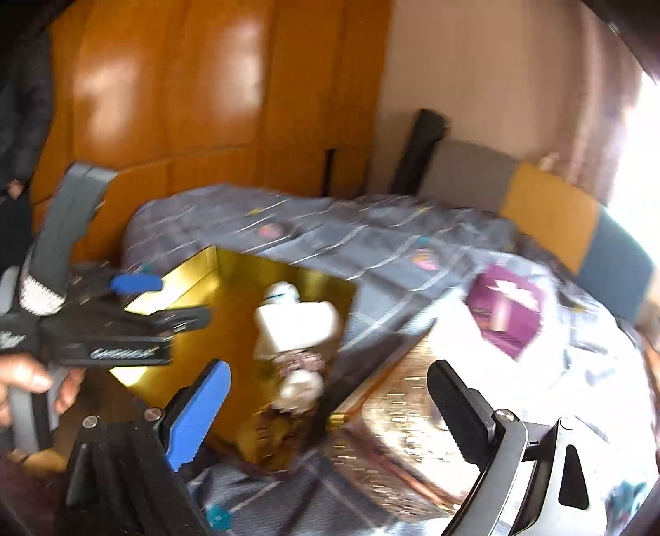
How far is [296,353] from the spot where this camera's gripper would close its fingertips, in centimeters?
14.2

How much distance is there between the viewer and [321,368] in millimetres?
249

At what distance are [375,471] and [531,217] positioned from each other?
99.0cm

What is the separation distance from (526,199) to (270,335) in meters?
0.996

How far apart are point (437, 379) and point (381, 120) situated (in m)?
1.616

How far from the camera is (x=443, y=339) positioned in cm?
16.4

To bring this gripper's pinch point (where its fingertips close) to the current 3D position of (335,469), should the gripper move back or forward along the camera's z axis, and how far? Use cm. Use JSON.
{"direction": "forward", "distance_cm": 6.7}

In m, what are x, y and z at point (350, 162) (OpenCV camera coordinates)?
(0.126, -0.717, 1.320)

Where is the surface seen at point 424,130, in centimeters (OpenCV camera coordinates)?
(46.3, -76.2, 98.9)

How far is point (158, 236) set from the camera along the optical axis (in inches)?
21.05

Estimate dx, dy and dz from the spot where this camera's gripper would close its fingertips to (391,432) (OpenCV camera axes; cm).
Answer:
(3.9, 5.5, 0.9)

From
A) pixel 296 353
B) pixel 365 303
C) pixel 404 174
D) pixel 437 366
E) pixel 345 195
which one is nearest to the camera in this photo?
pixel 437 366

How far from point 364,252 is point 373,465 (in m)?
0.452

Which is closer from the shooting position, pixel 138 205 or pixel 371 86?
pixel 138 205

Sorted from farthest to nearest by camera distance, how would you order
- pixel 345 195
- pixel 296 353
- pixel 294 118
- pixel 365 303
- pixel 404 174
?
1. pixel 345 195
2. pixel 404 174
3. pixel 294 118
4. pixel 365 303
5. pixel 296 353

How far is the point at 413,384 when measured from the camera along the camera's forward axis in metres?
0.168

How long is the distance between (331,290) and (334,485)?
0.898ft

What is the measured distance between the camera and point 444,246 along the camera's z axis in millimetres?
553

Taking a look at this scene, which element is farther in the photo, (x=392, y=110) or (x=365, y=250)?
(x=392, y=110)

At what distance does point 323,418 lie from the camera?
0.242 m

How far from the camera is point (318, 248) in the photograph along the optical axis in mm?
545

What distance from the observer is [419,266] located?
534mm

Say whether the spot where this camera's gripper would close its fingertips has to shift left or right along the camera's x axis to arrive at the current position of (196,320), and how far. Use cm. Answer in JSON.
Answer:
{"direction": "left", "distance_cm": 9.4}

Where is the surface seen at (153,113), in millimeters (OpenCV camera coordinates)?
(-593, -592, 550)

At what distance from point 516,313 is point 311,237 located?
443 mm

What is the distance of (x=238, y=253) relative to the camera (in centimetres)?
41.1

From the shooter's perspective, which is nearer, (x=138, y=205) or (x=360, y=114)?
(x=138, y=205)
